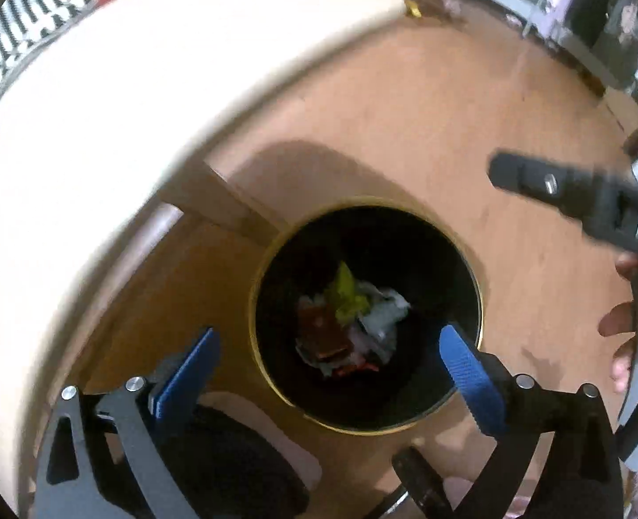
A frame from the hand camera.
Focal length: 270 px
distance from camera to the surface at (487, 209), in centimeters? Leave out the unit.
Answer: 63.0
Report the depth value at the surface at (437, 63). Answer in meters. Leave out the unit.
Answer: 0.826
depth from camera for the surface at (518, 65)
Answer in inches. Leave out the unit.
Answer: 38.7
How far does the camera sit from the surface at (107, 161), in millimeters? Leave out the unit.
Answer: 73
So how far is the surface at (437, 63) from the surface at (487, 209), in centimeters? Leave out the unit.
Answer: 69.7
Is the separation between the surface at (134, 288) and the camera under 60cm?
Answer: Yes
